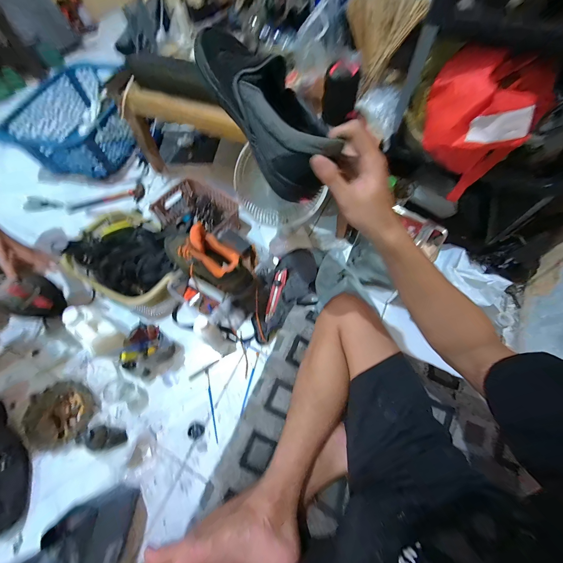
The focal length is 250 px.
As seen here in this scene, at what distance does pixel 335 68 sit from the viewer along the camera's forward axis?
522 mm

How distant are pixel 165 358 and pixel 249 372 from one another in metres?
0.227

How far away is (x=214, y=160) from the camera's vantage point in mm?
1000

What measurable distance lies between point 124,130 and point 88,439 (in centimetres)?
102.3

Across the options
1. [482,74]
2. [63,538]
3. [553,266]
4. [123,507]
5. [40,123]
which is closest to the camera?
[63,538]

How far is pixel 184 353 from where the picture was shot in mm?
672

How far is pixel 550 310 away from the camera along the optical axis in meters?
0.616

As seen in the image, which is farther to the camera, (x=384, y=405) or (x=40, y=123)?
(x=40, y=123)

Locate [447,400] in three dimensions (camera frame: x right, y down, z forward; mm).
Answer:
(369, 265, 553)

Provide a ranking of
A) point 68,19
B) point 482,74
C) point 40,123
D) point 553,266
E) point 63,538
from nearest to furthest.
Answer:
point 63,538
point 482,74
point 553,266
point 40,123
point 68,19

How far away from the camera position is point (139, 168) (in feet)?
3.226

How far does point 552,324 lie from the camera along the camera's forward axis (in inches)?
22.84

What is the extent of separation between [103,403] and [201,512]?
341 mm

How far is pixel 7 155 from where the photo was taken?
101.2cm

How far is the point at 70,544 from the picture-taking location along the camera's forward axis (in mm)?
377

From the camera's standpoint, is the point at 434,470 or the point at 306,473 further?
the point at 306,473

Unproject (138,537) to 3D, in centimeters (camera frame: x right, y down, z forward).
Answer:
(-28.6, 51.1, 49.8)

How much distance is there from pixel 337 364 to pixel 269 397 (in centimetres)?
17.1

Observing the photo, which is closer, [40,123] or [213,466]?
[213,466]

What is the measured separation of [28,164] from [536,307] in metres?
1.808

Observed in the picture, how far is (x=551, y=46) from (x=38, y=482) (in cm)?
131.8

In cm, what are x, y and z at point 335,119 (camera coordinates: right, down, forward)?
(12.9, -39.1, 60.0)

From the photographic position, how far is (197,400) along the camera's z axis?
0.619 m
